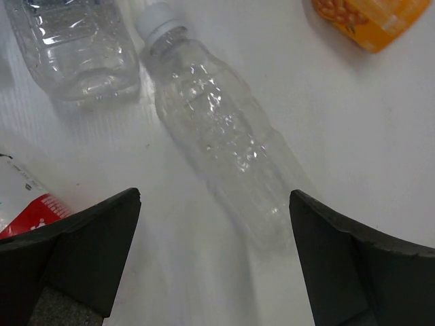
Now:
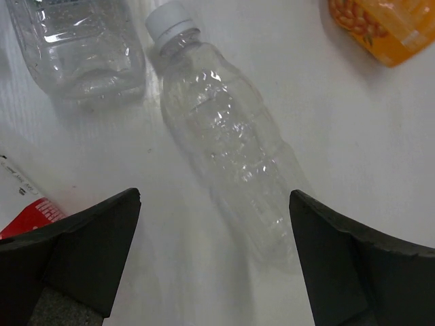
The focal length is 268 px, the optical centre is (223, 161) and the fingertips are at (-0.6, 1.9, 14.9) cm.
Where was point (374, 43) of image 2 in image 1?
[356, 31]
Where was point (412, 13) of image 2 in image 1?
[389, 0]
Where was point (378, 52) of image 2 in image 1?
[361, 39]
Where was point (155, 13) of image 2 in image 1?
[143, 13]
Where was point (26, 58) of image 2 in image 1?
[27, 60]
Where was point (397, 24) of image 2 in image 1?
[376, 10]
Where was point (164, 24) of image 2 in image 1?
[152, 23]
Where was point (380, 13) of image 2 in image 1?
[360, 1]
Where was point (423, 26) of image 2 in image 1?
[400, 10]
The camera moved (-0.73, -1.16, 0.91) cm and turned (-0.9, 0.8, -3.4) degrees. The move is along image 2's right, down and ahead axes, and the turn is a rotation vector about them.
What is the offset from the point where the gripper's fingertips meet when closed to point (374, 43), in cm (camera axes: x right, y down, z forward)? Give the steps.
Match in image 1: (356, 31)
Lens distortion: small
Corrected for the turn = (356, 31) rotated by (0.9, -0.8, 3.4) degrees = (360, 35)
Shift in x = 360 - 374 = -14 px
Pixels from centre = 360 - 223 = 137 px
Depth = (focal length * move right - pixels from centre * move ahead) / shift = (268 * (-0.73) - 137 * 0.91) / (-14) = (-195.64 - 124.67) / (-14) = -320.31 / (-14) = 22.9 cm
Right of the camera ≈ 13.1 cm
Down from the camera ≈ -10.2 cm
Offset = (right, down, depth) - fingertips = (13.1, -10.2, 22.9) - (-0.6, 1.9, 14.9) = (13.7, -12.1, 8.0) cm
Would the fingertips close on that exact spot? no
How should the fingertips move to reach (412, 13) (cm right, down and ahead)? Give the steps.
Match in image 1: (389, 0)
Lens distortion: small
Corrected for the turn = (389, 0) rotated by (0.9, -0.8, 3.4) degrees = (395, 6)
Shift in x = 395 - 412 = -17 px
Pixels from centre = 395 - 223 = 172 px
Depth = (focal length * move right - pixels from centre * move ahead) / shift = (268 * (-0.73) - 172 * 0.91) / (-17) = (-195.64 - 156.52) / (-17) = -352.16 / (-17) = 20.7 cm
Right of the camera ≈ 14.8 cm
Down from the camera ≈ -11.5 cm
Offset = (right, down, depth) - fingertips = (14.8, -11.5, 20.7) - (-0.6, 1.9, 14.9) = (15.4, -13.4, 5.8) cm
Would the fingertips close on that exact spot? no
